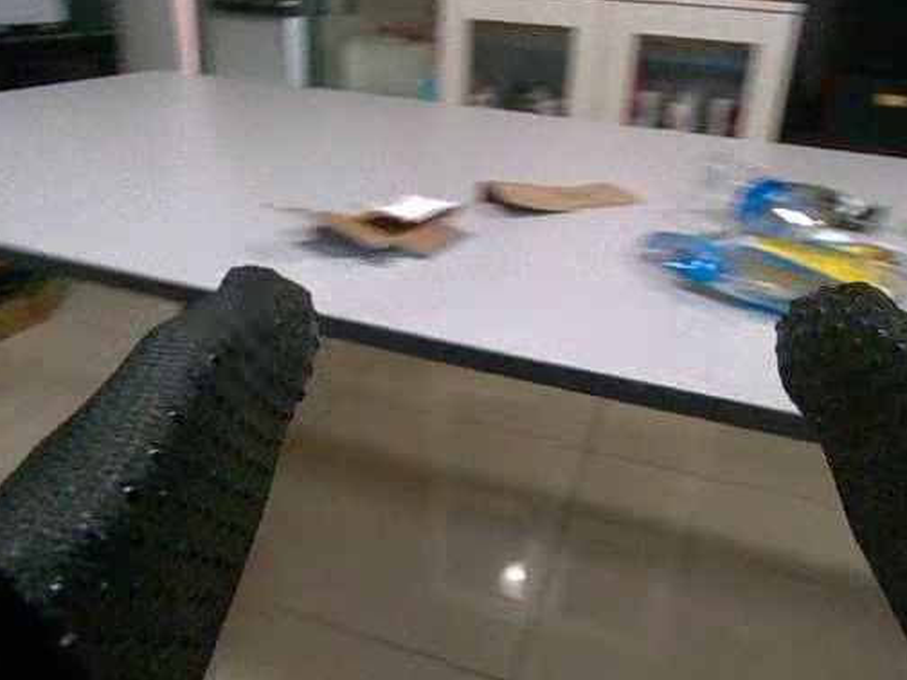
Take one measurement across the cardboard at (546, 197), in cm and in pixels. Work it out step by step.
True size ~ 14.6 cm
Endpoints: (482, 196), (639, 199)
Size in pixels = sqrt((639 - 482)**2 + (199 - 196)**2) = 157 px
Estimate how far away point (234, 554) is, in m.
0.075
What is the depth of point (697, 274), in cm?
44.7
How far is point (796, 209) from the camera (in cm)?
53.3
